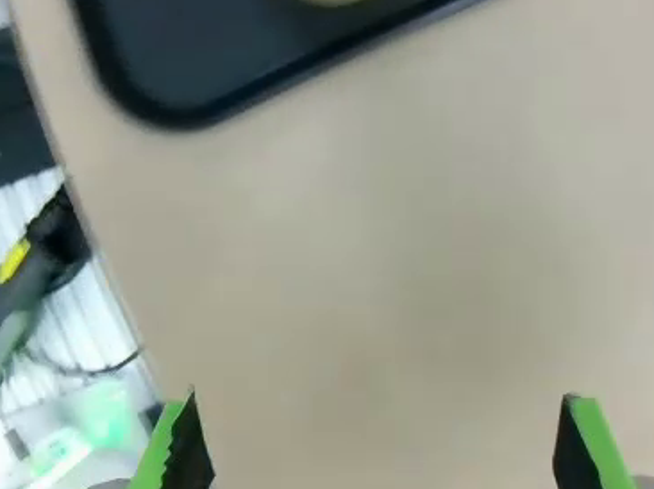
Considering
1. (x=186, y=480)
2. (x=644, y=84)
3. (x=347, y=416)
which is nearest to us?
(x=186, y=480)

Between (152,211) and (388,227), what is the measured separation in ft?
0.426

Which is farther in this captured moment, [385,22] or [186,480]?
[385,22]

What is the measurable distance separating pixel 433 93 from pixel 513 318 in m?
0.123

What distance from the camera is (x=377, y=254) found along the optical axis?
333 millimetres

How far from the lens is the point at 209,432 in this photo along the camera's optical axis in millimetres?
366

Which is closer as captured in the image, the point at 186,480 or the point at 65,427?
the point at 186,480

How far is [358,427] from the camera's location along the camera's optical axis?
0.350m

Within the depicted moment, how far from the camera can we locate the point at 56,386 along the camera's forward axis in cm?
53.5

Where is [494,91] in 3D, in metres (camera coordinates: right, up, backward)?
(0.082, 0.076, -0.308)

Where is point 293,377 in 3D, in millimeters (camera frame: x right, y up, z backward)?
(-19, -73, -351)

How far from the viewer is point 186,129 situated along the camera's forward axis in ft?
1.080

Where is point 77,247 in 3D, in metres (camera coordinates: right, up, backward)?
(-0.204, -0.002, -0.505)

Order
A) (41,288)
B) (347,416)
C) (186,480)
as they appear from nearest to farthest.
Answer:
(186,480), (347,416), (41,288)

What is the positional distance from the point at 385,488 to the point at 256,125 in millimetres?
214

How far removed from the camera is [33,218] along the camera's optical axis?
0.529 meters

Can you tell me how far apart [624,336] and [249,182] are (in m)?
0.215

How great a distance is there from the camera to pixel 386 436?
1.142ft

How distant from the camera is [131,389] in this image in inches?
21.28

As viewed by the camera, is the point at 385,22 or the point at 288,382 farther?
the point at 288,382

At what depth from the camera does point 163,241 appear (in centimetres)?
35.2

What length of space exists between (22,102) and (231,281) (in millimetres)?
294

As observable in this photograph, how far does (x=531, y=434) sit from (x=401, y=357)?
0.279 feet
